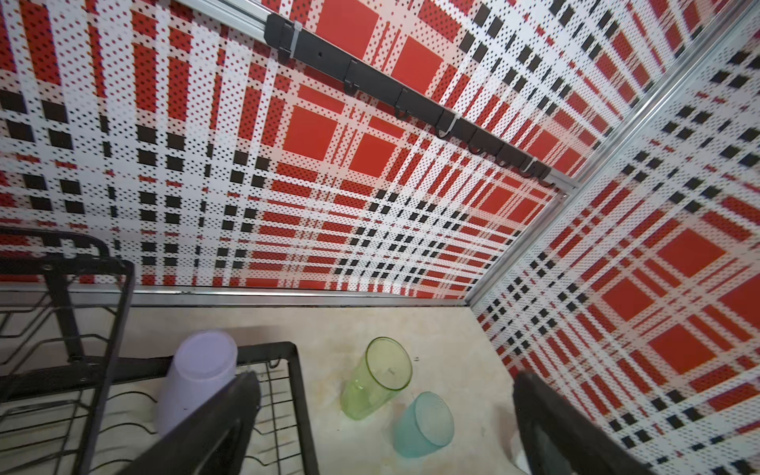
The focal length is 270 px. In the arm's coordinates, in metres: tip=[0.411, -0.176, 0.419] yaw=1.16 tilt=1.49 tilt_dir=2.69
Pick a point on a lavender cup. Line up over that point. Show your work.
Lavender cup: pixel (202, 370)
Where the gripper would land: below the image
Gap right in the image ≈ -0.102 m
Gap up in the image ≈ 0.120 m
Image right, in the arm's axes = (cos(yaw), sin(yaw)) = (cos(1.16), sin(1.16)) = (0.399, 0.917)
Image up, in the arm's axes = (-sin(yaw), cos(yaw)) = (-0.917, 0.399)
Move = gap right × image right + gap up × image up = -0.102 × (0.399, 0.917) + 0.120 × (-0.917, 0.399) = (-0.151, -0.046) m
Goal = tip + move = (0.411, -0.176) + (-0.151, -0.046) = (0.260, -0.222) m
Distance to move = √((-0.151)² + (-0.046)²) = 0.158 m
Already lined up (within 0.02 m)? 0.158 ≥ 0.02, so no
